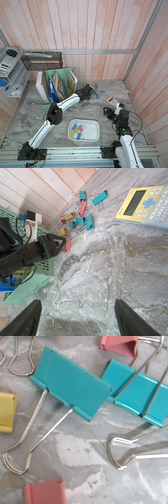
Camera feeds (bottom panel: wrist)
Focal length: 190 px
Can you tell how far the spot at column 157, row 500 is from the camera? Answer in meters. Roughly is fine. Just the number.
0.14

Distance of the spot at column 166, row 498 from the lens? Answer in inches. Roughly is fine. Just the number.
6

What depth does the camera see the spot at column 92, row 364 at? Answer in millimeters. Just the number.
144

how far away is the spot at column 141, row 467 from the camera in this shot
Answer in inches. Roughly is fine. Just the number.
5

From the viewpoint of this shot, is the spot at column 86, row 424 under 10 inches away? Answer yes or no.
yes

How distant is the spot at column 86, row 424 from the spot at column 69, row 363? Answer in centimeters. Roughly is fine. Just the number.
4

